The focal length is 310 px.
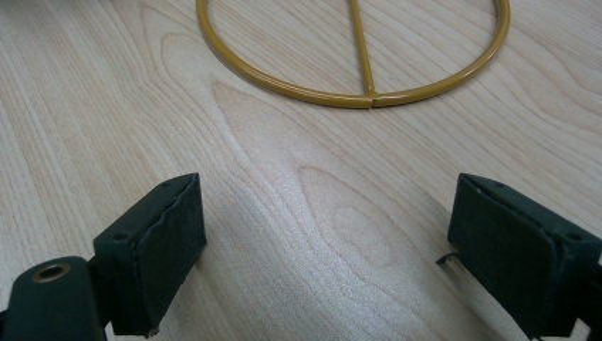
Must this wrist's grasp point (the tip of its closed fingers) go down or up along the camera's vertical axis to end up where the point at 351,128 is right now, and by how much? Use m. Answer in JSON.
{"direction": "up", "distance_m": 0.023}

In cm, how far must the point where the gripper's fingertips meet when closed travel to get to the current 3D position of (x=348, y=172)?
1.0

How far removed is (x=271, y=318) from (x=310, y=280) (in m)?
0.016

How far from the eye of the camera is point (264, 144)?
119mm

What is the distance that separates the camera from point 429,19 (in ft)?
0.507

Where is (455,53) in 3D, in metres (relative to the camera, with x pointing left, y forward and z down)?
(-0.072, 0.142, -0.054)

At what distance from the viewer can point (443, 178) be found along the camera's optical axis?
111 mm

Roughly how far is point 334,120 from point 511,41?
0.099 meters

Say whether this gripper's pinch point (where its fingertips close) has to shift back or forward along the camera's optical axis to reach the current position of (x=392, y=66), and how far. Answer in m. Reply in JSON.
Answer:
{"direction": "forward", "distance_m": 0.026}

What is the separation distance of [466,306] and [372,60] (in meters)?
0.104

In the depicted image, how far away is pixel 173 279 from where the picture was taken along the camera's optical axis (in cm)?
7.1

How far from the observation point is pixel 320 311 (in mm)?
90

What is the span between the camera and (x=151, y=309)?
6.2 centimetres

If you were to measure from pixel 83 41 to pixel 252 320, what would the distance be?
15.1 cm

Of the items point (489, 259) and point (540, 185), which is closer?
point (489, 259)

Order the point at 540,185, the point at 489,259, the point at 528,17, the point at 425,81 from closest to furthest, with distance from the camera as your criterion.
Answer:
the point at 489,259 < the point at 540,185 < the point at 425,81 < the point at 528,17

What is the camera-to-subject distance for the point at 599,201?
0.107 metres

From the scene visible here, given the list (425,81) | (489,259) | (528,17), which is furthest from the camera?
(528,17)

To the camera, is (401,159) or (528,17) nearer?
(401,159)

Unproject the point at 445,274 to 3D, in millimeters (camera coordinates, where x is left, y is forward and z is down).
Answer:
(-45, 95, 33)

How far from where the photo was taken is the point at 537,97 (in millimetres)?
129

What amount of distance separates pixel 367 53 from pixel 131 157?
108 millimetres

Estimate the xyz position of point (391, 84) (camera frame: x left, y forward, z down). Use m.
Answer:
(-0.039, 0.133, -0.037)

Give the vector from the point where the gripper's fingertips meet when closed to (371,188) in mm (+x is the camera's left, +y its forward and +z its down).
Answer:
(-16, -3, 0)

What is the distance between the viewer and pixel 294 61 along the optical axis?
0.140 metres

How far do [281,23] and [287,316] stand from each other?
5.21 inches

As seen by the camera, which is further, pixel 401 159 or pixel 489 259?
pixel 401 159
